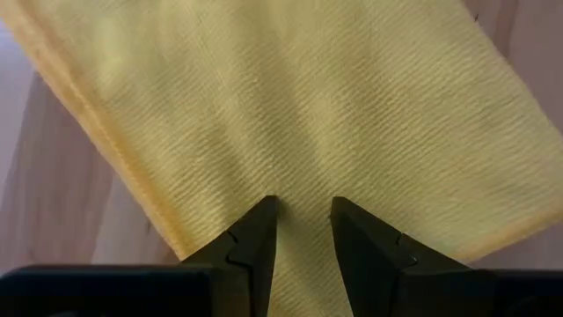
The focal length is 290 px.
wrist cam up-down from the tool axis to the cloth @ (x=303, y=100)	Up: 40 millimetres
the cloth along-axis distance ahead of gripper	16 millimetres
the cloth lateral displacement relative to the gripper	Left: 2 millimetres
